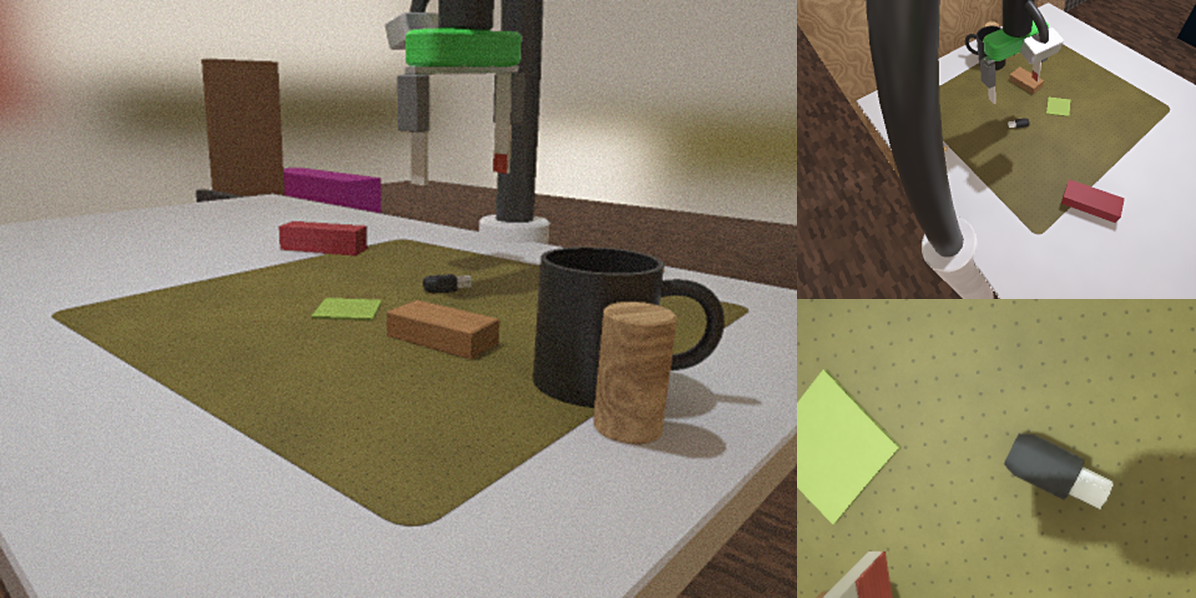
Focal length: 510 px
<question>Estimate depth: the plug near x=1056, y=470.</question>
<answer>The plug near x=1056, y=470 appears at a camera distance of 20.2 centimetres.</answer>
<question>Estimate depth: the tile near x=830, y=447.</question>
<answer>The tile near x=830, y=447 appears at a camera distance of 22.7 centimetres.</answer>
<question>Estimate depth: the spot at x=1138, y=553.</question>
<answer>The spot at x=1138, y=553 appears at a camera distance of 21.8 centimetres.</answer>
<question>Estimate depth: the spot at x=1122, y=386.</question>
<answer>The spot at x=1122, y=386 appears at a camera distance of 20.7 centimetres.</answer>
